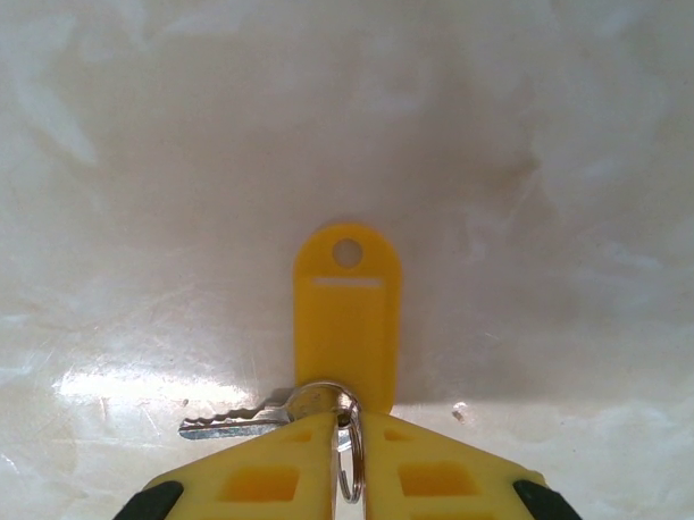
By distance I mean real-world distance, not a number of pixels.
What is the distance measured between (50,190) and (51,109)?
0.60 inches

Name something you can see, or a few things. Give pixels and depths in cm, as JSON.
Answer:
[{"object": "tiny metal key", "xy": [228, 420], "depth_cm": 10.2}]

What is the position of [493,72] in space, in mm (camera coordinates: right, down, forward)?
(27, -35, 83)

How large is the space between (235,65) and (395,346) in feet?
0.213

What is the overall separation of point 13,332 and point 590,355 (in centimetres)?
12.7

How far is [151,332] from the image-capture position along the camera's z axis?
0.315ft

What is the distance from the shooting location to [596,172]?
0.088 meters

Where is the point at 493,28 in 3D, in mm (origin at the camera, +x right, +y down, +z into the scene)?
(27, -42, 81)

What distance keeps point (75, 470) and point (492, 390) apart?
0.101 metres

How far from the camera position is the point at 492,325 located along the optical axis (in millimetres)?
97

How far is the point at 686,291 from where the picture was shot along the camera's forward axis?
0.314 ft

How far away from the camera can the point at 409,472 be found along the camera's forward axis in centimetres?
7.0

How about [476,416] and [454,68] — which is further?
[476,416]

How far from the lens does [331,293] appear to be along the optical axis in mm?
93

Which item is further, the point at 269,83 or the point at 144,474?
the point at 144,474

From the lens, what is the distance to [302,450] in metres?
0.074

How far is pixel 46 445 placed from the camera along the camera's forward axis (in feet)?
0.340
